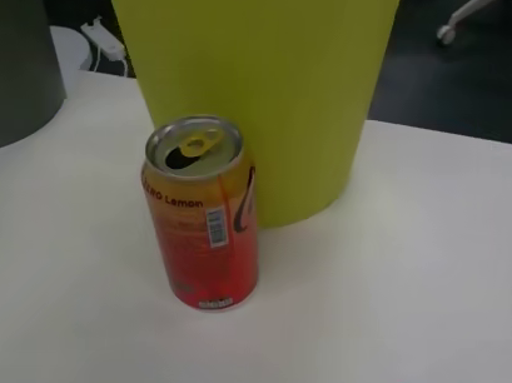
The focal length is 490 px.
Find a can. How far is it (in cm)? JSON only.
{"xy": [200, 215], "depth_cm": 26.2}
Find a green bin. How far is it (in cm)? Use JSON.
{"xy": [254, 23], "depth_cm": 24.8}
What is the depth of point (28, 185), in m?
0.448
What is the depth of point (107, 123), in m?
0.498
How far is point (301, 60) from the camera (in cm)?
26.7
